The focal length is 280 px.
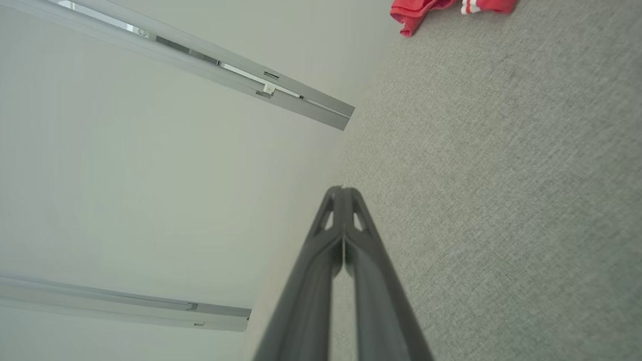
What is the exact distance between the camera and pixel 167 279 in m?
1.083

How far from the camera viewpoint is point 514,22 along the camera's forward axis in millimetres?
174

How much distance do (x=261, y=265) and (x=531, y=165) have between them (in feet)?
3.482

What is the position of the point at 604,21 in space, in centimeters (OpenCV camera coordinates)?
(14.1, -7.9, 12.4)

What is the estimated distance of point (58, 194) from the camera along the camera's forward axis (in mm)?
817

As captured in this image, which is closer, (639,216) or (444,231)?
(639,216)

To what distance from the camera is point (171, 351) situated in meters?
1.010

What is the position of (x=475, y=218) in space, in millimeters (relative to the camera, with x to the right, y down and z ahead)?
(92, 23, 163)

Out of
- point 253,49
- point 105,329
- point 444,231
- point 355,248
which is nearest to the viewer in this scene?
point 355,248

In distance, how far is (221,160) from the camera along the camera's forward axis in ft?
2.628

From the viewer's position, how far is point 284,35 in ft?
2.033

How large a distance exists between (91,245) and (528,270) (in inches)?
47.22

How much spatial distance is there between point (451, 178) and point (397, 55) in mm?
206

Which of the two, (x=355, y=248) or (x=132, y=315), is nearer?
(x=355, y=248)

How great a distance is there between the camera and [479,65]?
193 millimetres

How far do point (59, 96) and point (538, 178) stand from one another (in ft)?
3.032

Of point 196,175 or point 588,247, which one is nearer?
point 588,247

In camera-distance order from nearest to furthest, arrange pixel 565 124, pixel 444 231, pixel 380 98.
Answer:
pixel 565 124 → pixel 444 231 → pixel 380 98

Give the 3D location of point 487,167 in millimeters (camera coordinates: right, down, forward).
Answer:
(101, -8, 165)

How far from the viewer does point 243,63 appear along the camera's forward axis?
2.132 feet

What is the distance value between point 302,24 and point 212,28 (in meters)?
0.196

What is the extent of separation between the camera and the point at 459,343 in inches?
6.07

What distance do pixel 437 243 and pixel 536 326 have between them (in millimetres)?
69
